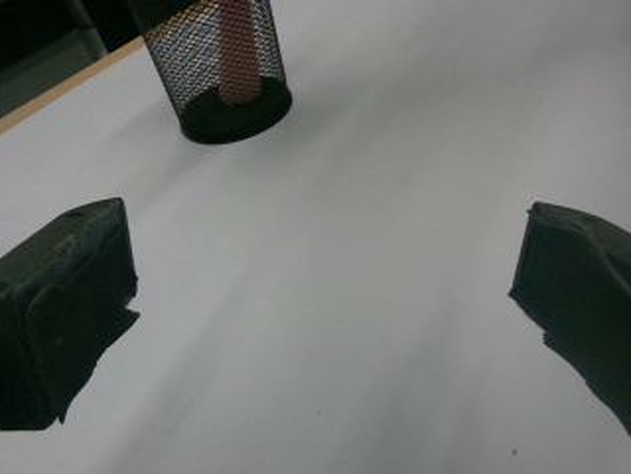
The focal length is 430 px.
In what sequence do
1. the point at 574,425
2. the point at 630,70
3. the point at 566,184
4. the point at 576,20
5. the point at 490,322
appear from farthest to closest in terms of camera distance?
the point at 576,20 > the point at 630,70 > the point at 566,184 > the point at 490,322 > the point at 574,425

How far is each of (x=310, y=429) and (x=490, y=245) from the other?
0.106m

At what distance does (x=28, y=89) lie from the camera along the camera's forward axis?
1576mm

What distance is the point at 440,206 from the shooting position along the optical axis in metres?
0.207

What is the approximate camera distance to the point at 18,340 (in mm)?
62

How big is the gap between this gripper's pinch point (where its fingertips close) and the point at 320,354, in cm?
6.4

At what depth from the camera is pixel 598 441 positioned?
0.126 metres

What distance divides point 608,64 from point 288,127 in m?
0.202

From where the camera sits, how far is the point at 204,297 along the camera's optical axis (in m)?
0.191

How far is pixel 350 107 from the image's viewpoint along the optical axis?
28.9cm

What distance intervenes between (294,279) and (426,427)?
0.080 metres

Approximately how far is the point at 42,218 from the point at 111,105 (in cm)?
14.8

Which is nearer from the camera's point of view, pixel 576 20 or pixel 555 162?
pixel 555 162

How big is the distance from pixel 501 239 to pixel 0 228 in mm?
289

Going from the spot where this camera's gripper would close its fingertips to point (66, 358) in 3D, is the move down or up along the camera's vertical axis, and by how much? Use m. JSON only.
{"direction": "down", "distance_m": 0.019}

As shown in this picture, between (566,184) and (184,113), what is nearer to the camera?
(566,184)

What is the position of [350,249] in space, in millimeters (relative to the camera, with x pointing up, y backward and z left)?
(-6, -196, -15)

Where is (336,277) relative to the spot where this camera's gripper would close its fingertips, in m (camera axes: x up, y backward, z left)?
(-0.016, -0.074, -0.005)

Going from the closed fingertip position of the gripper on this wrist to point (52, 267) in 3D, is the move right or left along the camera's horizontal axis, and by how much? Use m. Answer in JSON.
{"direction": "left", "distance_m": 0.048}

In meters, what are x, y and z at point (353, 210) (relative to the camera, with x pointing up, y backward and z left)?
(0.013, -0.215, -0.019)

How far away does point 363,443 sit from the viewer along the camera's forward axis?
0.446 ft

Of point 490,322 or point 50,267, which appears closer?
point 50,267

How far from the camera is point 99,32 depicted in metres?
1.672

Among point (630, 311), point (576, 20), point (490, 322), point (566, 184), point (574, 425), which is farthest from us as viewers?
point (576, 20)

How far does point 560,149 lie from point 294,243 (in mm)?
143

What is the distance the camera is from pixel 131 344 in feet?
0.586

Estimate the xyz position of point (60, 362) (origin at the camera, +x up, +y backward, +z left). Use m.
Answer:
(-0.021, -0.070, 0.043)
